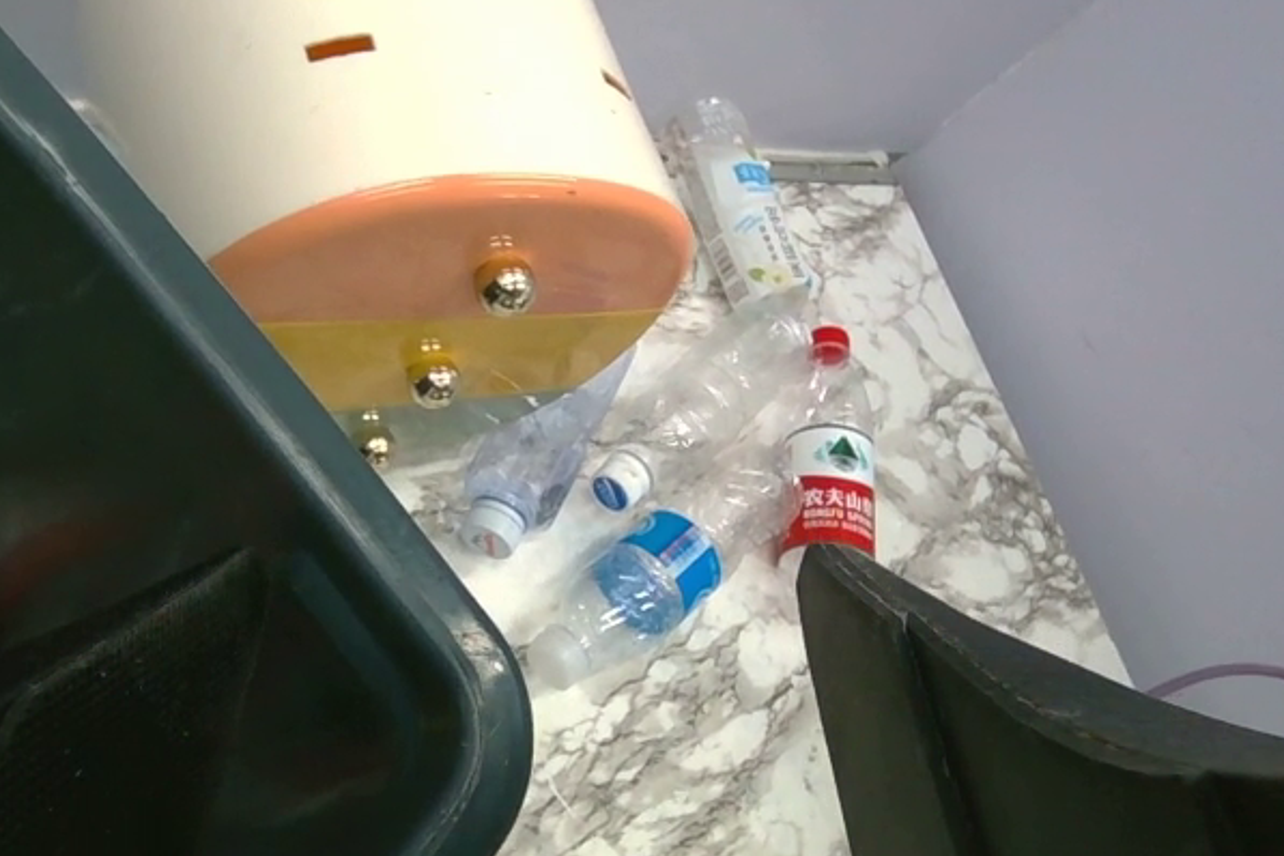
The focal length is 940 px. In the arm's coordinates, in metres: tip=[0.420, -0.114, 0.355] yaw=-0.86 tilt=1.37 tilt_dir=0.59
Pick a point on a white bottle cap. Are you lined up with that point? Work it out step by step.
White bottle cap: at (622, 480)
Where the gripper would land if it went straight down: (177, 790)
Offset right in the picture ≈ 0.212 m
Offset up in the picture ≈ 0.180 m
Picture right, in the arm's axes = (cos(yaw), sin(yaw)) = (cos(-0.86), sin(-0.86)) = (0.652, -0.758)
Picture up, in the arm's axes = (-sin(yaw), cos(yaw)) = (0.758, 0.652)
Move = offset right · picture right + offset up · picture up = 0.212 · (0.652, -0.758) + 0.180 · (0.758, 0.652) = (0.275, -0.043) m
New position = tip + move = (0.420, -0.114) + (0.275, -0.043) = (0.695, -0.157) m
Length of the move = √(0.275² + (-0.043)²) = 0.278 m
Lined up (within 0.02 m)? 0.278 ≥ 0.02, so no
